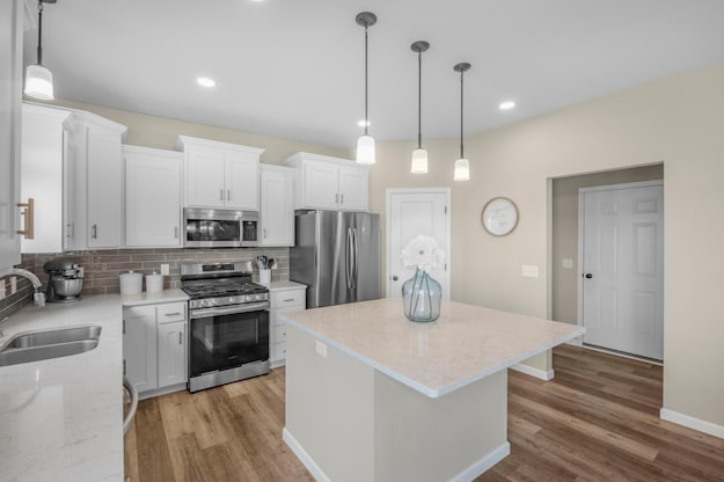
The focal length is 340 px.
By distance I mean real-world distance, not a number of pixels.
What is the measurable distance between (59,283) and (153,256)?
0.80 metres

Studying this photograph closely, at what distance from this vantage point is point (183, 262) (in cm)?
362

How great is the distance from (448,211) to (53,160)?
3800 millimetres

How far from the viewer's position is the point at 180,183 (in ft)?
11.0

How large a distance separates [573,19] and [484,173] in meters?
2.13

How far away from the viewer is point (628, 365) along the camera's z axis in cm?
391

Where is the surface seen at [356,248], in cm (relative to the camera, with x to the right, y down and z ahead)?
(-7, 9, 404)

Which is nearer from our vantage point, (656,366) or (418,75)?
(418,75)

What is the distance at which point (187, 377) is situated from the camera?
125 inches

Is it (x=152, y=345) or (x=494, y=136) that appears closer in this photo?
(x=152, y=345)

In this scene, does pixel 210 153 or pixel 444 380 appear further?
pixel 210 153

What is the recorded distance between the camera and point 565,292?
464 cm

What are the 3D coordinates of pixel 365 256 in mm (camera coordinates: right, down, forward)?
(39, 187, 4129)

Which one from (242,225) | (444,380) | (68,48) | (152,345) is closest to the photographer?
(444,380)

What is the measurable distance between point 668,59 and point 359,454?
3.31 m

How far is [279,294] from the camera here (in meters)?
3.71

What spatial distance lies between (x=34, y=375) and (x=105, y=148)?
219 cm

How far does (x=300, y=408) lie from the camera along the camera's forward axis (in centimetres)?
228

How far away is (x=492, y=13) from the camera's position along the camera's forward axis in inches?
76.5

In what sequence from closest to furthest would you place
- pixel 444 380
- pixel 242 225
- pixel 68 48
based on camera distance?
pixel 444 380
pixel 68 48
pixel 242 225

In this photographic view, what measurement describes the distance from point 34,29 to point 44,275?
1.95 meters

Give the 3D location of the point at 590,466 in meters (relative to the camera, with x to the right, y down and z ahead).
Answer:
(1.46, 1.44, 2.20)

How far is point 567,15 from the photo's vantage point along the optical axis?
6.43ft
